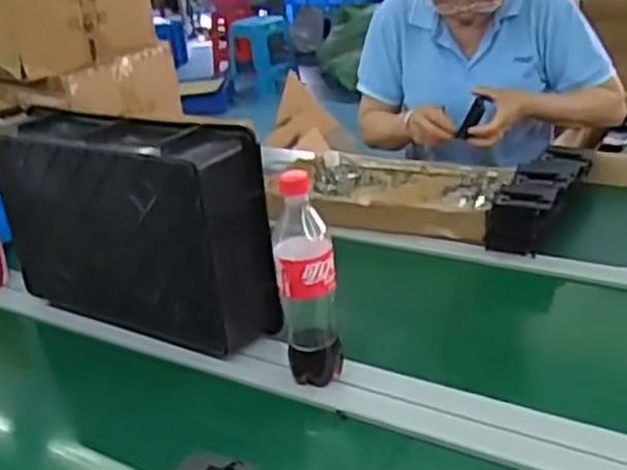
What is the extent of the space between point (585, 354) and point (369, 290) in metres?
0.455

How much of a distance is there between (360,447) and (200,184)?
1.097 ft

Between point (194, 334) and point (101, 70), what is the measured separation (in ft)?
6.020

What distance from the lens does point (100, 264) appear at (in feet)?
3.425

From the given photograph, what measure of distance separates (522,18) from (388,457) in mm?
1014

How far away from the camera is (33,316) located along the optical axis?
4.070ft

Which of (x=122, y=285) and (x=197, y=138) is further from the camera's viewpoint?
(x=122, y=285)

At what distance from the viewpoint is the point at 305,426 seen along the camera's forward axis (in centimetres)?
89.8

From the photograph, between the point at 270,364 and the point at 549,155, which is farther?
the point at 549,155

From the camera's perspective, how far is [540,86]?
1.529 metres

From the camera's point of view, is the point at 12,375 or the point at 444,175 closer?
the point at 12,375

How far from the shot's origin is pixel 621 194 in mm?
1382

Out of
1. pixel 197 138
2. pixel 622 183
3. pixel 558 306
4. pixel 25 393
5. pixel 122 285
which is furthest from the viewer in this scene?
pixel 558 306

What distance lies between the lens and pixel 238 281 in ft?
3.097

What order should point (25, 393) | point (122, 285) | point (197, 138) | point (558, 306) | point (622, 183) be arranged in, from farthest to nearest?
1. point (558, 306)
2. point (622, 183)
3. point (25, 393)
4. point (122, 285)
5. point (197, 138)

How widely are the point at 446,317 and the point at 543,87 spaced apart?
50.9 centimetres

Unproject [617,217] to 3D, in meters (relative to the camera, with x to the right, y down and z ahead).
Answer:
(0.542, -0.032, 1.379)

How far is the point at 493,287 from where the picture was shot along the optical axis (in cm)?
160.7

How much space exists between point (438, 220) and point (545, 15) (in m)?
0.554

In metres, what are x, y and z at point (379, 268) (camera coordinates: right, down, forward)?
(0.139, 0.071, 1.656)

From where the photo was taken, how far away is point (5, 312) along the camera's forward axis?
126.9 centimetres

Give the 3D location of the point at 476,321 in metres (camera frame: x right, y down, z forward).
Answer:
(0.341, 0.181, 1.627)

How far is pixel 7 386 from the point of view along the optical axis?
4.143 ft
